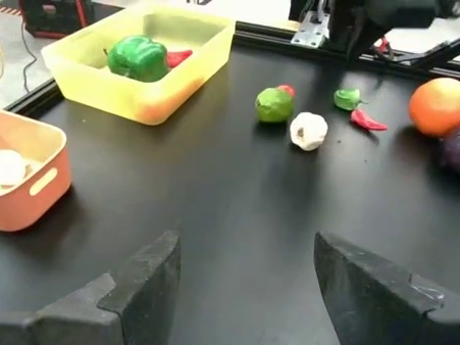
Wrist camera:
### Which of the orange @ [444, 100] or the small green pepper @ [346, 96] would a right-to-left scan of the image pass over second?
The small green pepper

### With sorted(objs, key=lambda o: -o.x), would the small green pepper @ [346, 96] appear before or after a detection at the image's centre column?
Before

